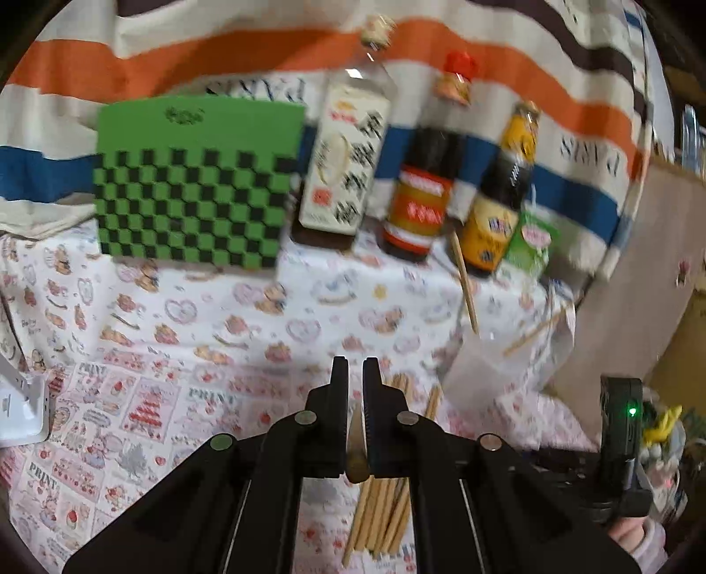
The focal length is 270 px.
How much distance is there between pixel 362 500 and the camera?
18.9 cm

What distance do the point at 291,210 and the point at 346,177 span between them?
64mm

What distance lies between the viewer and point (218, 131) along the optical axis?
143mm

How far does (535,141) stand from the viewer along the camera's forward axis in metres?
0.232

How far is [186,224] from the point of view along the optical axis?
0.175m

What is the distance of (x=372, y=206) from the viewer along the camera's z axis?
0.295 metres

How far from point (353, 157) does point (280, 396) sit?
25.3 centimetres

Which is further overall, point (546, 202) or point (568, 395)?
point (568, 395)

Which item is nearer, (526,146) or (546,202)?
(526,146)

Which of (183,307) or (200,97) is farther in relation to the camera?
(183,307)

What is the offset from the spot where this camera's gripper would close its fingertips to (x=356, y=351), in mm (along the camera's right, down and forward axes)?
(6, 32, 186)

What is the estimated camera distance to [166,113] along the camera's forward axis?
0.123 m

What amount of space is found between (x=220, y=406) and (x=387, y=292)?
0.212 m

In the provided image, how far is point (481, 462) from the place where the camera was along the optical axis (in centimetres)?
5.8

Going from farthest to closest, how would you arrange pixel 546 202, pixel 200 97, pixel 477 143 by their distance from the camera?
pixel 546 202
pixel 477 143
pixel 200 97

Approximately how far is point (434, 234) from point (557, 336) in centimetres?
37.2

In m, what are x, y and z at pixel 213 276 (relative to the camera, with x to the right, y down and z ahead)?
(-0.126, -0.017, 0.225)

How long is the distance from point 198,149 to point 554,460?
385 mm

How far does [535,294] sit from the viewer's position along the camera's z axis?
0.349m

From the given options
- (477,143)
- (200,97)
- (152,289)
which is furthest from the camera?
(477,143)

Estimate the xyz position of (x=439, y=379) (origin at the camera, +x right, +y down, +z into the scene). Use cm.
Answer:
(12.6, 12.1, 36.0)

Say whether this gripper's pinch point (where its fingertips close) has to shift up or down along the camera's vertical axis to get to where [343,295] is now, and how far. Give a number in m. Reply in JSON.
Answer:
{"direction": "up", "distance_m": 0.034}

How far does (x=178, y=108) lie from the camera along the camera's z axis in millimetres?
124

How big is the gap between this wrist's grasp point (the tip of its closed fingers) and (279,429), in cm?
6.2

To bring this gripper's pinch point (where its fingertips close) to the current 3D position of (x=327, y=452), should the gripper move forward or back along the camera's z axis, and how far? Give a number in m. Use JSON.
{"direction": "back", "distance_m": 0.062}

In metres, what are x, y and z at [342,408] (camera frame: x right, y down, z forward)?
(-0.003, 0.038, 0.086)

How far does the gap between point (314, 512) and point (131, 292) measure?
268 millimetres
